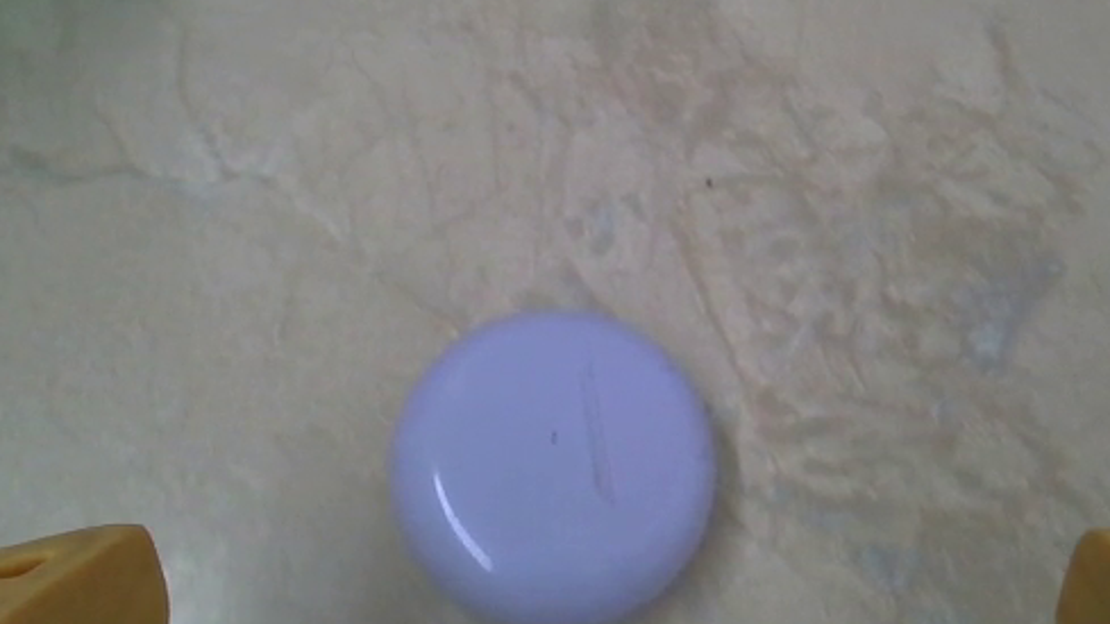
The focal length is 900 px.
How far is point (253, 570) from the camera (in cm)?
13.6
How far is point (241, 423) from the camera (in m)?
0.149
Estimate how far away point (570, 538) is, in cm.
12.5
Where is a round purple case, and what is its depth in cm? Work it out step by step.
Pixel: (552, 470)
Edge pixels: (441, 357), (669, 585)
Size in pixels = √((669 - 441)² + (585 - 357)²) = 322 px
Actual size ≈ 4.8 cm
Distance = focal length · actual size / size in pixels = 900 · 4.8 / 322 = 13.4 cm
